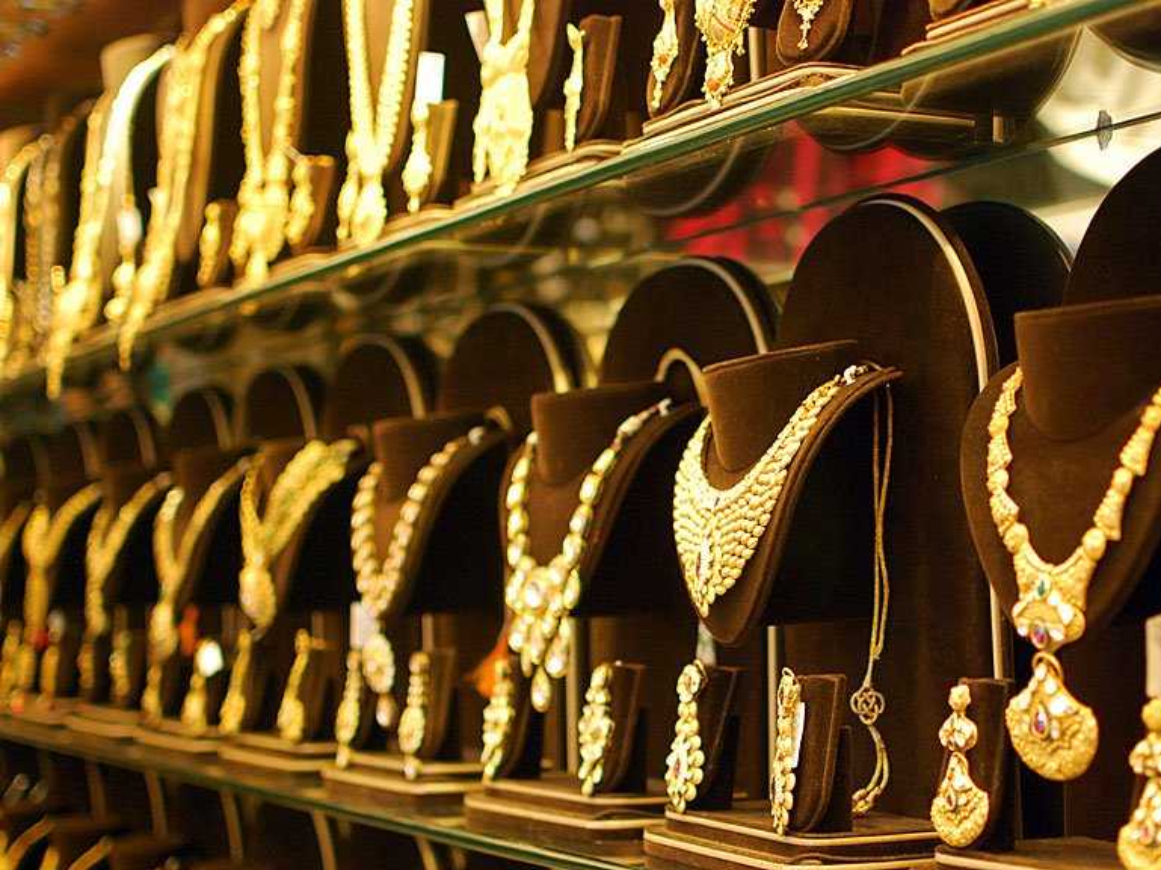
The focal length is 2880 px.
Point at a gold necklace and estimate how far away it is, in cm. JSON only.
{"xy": [1068, 582], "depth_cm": 109.4}
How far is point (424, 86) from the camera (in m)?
1.585
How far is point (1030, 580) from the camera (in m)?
1.111
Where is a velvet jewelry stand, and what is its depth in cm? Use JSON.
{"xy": [834, 517], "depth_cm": 128.6}
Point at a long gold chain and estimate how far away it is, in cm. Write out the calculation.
Location: (560, 573)
Endpoints: (533, 706), (636, 413)
Apparent size = √((636 - 533)² + (706 - 413)²) = 311 px
True size ≈ 15.5 cm
Distance from the camera = focal length × true size / apparent size = 2880 × 15.5 / 311 = 143.5 cm
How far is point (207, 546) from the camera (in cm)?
190.3
